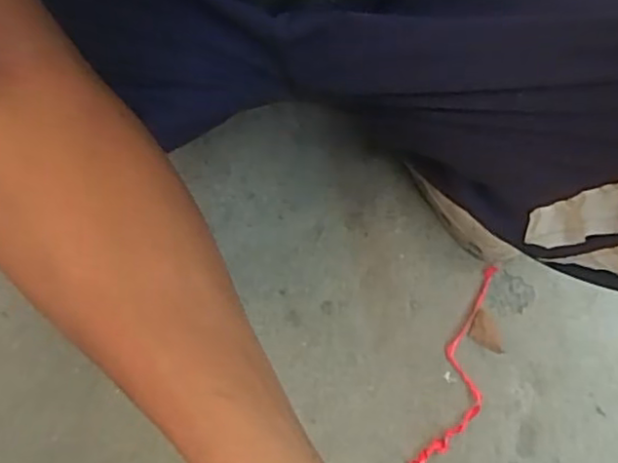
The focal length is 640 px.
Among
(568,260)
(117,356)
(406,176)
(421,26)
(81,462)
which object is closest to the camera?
(117,356)

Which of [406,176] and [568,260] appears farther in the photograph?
[406,176]

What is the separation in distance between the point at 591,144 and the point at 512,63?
0.059 metres

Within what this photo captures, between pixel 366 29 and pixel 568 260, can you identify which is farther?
pixel 366 29

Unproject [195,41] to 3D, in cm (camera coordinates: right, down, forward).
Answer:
(-6.8, -11.5, 39.2)

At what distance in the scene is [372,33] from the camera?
1.166 ft

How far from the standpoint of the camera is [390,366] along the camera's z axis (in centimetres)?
61.5

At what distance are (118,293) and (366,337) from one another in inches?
15.93

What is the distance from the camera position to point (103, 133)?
0.893 ft

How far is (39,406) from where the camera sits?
60.3 cm

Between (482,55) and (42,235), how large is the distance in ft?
0.760

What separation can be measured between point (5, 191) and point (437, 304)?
46.1 centimetres

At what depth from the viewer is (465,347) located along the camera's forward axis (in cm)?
61.5

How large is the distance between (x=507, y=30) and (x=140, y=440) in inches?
18.94

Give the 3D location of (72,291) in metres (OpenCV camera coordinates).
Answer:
(-0.092, 0.024, 0.250)

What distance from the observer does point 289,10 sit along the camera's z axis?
0.370 meters

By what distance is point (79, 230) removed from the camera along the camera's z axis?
25.3 centimetres

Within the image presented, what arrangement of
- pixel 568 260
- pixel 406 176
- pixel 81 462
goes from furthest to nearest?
pixel 406 176
pixel 81 462
pixel 568 260

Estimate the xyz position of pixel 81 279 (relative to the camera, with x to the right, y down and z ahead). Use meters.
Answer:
(-0.088, 0.019, 0.250)

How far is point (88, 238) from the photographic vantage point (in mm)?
253

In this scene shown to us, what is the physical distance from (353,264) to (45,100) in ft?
1.372

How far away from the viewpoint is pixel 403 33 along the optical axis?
35.0 centimetres

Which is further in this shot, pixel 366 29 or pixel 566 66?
pixel 366 29
